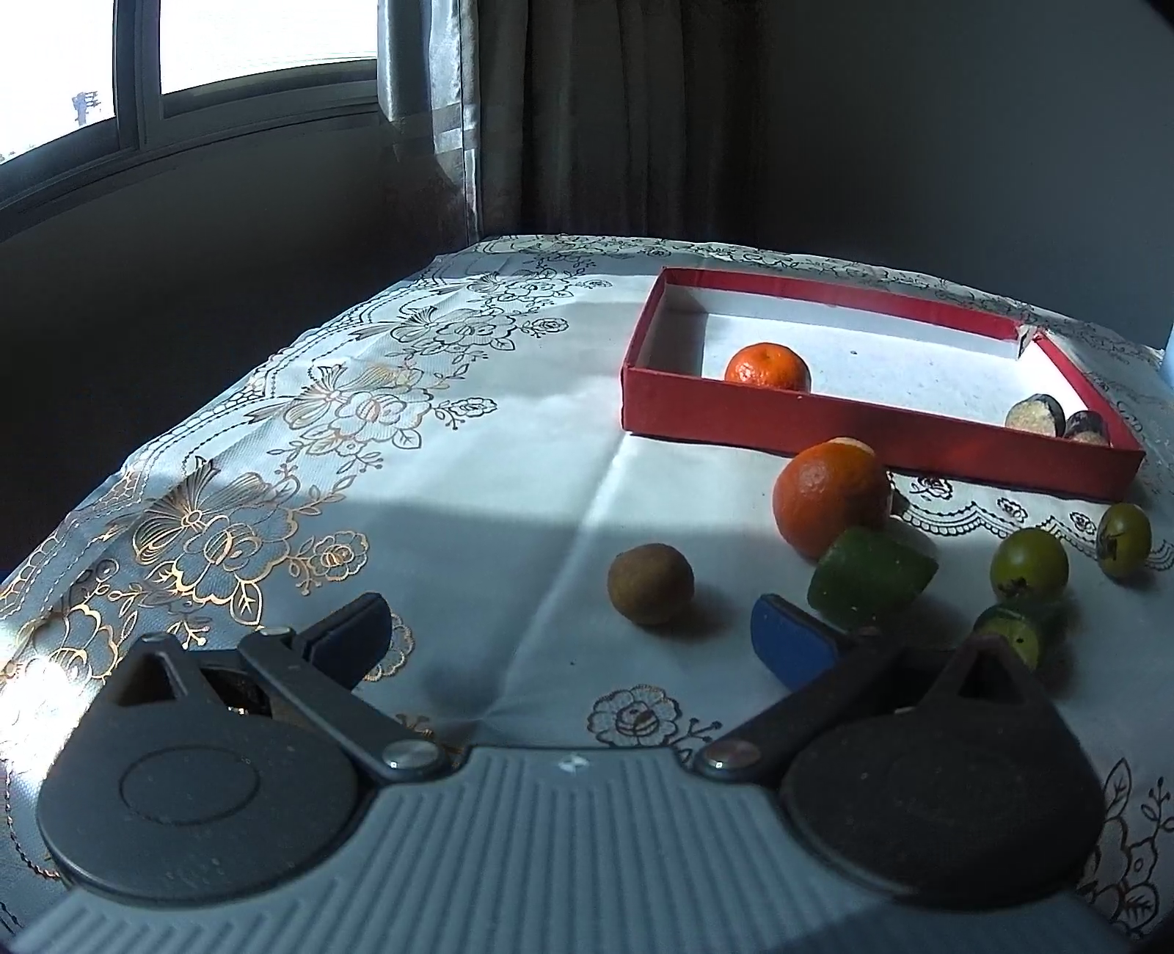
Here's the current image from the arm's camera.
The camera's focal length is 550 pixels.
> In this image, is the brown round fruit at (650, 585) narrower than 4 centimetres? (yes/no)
Yes.
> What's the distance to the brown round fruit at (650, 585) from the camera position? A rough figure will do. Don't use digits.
Sixteen centimetres.
